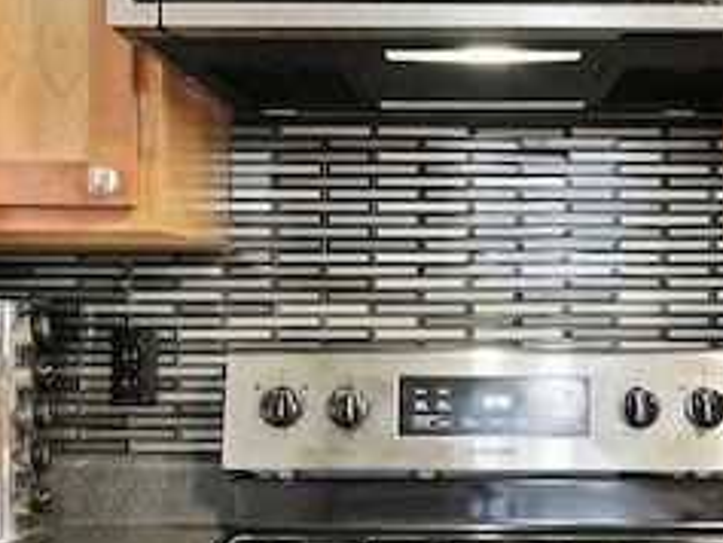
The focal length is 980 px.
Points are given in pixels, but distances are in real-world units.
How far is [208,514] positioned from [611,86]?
2.91ft

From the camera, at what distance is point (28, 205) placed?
4.17 feet

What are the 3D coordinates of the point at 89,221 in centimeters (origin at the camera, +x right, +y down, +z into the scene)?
(-33, -6, 128)

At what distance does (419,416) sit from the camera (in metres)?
1.44

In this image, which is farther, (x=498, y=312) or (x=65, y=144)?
(x=498, y=312)

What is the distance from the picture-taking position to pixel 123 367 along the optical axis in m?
1.57

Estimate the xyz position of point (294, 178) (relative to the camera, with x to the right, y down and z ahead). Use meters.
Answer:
(-0.10, -0.14, 1.56)

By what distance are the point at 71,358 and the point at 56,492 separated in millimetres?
207

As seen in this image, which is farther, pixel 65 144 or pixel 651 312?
pixel 651 312

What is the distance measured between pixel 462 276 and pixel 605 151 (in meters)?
0.30

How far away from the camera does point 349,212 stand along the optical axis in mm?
1546

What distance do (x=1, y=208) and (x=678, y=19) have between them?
843 millimetres

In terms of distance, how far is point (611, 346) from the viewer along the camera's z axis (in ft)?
4.89

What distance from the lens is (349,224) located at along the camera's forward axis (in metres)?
1.55

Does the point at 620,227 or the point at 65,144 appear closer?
the point at 65,144

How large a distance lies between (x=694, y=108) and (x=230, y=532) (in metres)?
0.94

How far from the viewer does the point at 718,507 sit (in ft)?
4.58

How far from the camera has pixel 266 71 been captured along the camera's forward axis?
1.30m

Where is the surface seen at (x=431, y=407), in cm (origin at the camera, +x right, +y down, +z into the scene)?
(11, 20, 144)

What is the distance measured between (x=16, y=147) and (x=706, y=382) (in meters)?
0.98

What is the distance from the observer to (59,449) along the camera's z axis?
1600 mm
